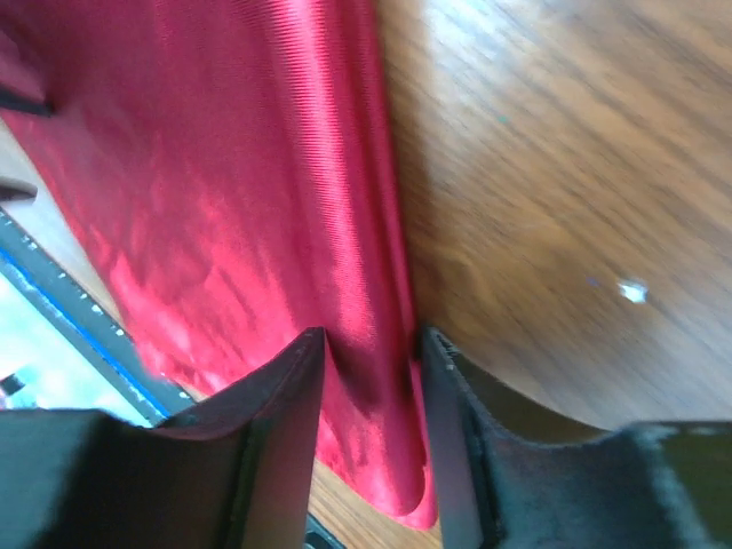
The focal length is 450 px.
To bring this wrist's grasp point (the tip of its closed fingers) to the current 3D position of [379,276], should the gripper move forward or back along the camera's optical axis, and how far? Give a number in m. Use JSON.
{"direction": "back", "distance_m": 0.023}

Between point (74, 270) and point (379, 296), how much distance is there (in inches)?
11.08

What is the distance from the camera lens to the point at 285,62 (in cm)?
10.7

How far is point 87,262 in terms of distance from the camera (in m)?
0.291

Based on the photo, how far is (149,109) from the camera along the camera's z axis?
16.7cm

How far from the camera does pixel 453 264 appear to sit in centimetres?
12.9

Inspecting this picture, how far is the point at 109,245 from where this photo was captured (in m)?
0.249

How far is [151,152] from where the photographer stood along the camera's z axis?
18.2 centimetres

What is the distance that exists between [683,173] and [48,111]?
0.246 meters

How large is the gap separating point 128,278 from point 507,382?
0.220 metres

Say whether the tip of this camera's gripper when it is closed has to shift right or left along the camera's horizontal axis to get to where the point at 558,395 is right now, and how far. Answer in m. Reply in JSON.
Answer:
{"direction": "right", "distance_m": 0.056}

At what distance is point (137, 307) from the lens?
269 millimetres

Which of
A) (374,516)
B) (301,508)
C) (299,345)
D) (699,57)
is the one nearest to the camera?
(699,57)

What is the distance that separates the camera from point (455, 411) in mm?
84

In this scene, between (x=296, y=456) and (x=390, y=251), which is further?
(x=390, y=251)

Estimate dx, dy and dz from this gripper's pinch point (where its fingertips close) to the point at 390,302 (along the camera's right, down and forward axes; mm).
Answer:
(6, -12, -18)

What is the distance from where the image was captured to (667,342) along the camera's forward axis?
0.107 metres

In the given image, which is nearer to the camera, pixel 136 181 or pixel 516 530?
pixel 516 530

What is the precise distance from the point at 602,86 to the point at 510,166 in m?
0.025

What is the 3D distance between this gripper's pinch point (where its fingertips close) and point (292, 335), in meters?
0.053

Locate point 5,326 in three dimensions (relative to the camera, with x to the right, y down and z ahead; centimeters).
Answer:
(-44.9, 5.4, 53.9)

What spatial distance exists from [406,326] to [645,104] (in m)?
0.084

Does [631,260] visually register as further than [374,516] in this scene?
No

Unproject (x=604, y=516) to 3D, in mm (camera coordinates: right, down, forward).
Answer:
(18, 19, 35)

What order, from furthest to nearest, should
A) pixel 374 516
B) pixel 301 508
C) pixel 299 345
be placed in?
pixel 374 516 → pixel 299 345 → pixel 301 508

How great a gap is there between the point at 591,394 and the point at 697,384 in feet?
0.085

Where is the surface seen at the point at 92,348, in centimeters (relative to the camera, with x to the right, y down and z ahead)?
(-23.8, 5.6, 37.5)
